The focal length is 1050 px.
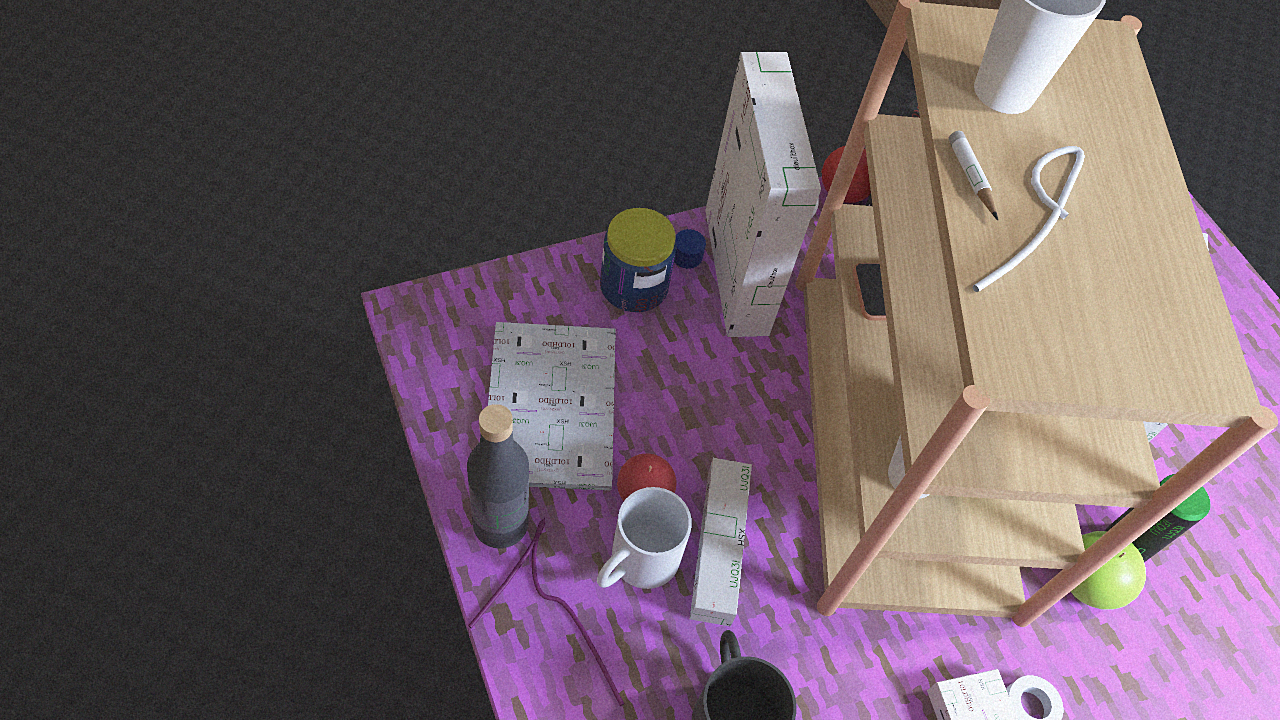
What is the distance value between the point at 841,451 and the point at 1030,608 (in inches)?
10.17

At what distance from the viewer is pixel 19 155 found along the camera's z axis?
215.8cm

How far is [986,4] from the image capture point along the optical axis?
7.380 feet

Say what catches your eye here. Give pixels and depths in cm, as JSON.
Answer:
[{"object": "mug", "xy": [649, 531], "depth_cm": 114.6}, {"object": "box", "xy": [760, 193], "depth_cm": 110.9}]

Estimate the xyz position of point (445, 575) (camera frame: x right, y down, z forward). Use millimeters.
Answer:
(-326, 362, 1766)

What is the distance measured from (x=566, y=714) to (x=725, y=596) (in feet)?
0.65

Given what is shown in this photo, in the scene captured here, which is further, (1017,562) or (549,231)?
(549,231)

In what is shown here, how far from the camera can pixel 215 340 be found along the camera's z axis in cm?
196.7

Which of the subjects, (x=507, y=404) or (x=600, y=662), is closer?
(x=600, y=662)

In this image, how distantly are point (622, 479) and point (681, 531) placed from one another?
0.280 feet

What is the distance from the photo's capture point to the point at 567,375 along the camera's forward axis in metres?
1.24

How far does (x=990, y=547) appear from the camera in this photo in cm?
100.1

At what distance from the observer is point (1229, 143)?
2.52 metres

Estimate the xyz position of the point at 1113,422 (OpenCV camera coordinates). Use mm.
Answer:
(414, 55, 919)

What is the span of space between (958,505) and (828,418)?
236 millimetres

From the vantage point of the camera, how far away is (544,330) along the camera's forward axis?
4.151 feet

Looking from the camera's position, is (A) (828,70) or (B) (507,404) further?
(A) (828,70)

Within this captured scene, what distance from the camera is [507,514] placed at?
3.457ft
